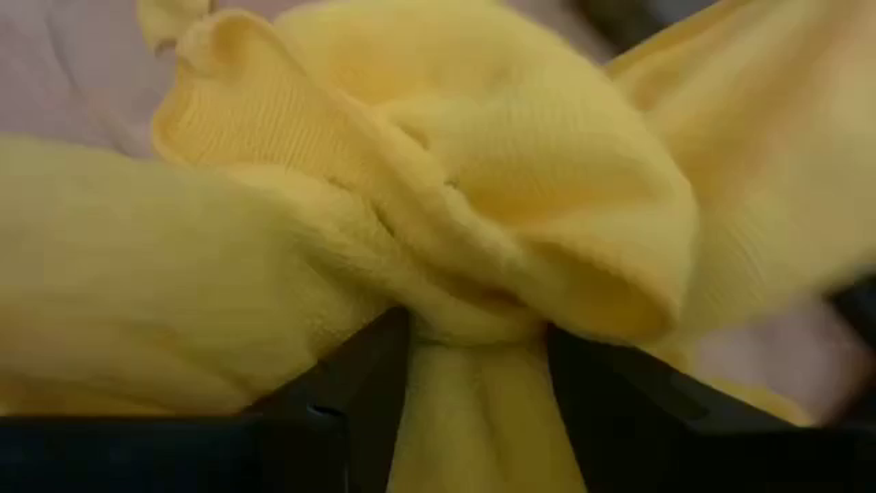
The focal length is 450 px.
Pointing the fingers straight at the yellow towel seen at (472,184) calls for a shift of 0.004 metres to the left and 0.036 metres up.
